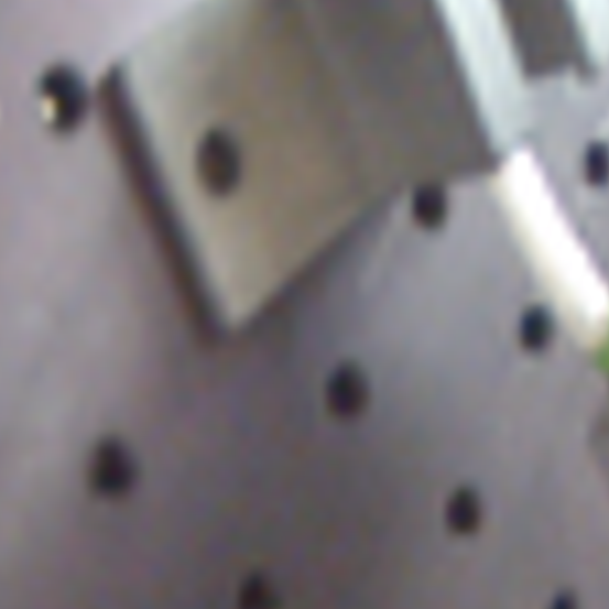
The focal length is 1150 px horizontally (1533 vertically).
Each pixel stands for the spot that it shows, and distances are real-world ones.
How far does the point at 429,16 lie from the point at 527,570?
7.3 centimetres

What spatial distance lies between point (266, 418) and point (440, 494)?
0.100 ft

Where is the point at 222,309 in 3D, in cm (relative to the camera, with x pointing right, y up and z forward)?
(-1.0, -0.1, 14.5)

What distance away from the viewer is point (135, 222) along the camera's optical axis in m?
0.143

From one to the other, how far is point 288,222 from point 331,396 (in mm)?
26

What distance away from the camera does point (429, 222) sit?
6.90 inches

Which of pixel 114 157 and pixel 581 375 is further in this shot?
pixel 581 375

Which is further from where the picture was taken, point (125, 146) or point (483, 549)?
point (483, 549)

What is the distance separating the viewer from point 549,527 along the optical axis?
0.581ft

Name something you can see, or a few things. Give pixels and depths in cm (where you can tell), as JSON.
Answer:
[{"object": "fixture", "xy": [375, 48], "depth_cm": 14.5}, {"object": "cable", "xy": [570, 266]}]

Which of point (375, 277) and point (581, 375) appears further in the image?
point (581, 375)

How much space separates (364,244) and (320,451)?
23 millimetres

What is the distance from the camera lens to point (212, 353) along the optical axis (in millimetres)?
148

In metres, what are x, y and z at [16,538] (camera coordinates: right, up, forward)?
(-0.035, -0.021, 0.134)

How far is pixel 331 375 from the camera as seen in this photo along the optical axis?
0.164 meters

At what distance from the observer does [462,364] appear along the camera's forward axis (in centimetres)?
16.9

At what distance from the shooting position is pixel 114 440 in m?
0.144

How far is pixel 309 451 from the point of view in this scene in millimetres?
155
